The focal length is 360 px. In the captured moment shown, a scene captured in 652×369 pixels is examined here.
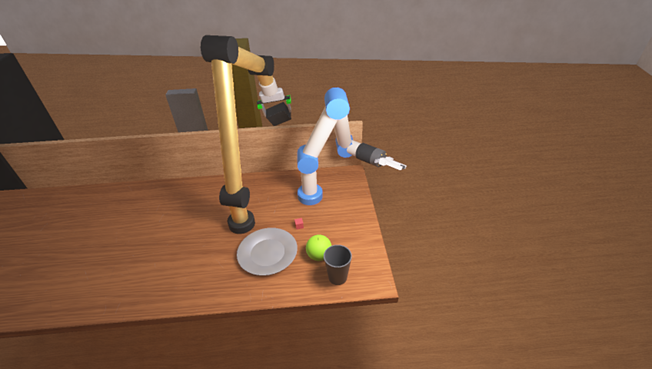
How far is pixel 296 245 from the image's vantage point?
1123 mm

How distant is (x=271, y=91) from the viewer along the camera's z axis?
4.291ft

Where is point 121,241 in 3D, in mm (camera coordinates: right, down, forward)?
(-673, 189, 1174)

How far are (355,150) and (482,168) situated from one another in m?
1.532

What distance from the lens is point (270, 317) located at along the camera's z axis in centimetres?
168.4

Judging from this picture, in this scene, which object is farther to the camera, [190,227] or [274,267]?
[190,227]

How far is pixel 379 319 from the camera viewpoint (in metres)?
1.664

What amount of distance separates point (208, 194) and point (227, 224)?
0.217 m

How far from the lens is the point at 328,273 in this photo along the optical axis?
1.000 meters

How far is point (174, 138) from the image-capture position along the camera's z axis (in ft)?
4.674

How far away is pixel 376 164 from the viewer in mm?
1290

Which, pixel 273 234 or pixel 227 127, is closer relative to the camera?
pixel 227 127

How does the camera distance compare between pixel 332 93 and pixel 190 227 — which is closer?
pixel 332 93

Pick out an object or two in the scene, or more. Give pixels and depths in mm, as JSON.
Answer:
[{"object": "plate", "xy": [267, 251], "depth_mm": 1121}, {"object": "box", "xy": [278, 114], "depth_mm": 1412}, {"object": "cup", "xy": [337, 259], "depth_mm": 1039}]

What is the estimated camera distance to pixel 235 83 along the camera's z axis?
2457 mm

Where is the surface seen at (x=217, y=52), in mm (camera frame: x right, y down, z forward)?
(-275, -335, 906)

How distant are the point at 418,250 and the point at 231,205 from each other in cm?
120.9

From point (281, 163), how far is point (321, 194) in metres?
0.341
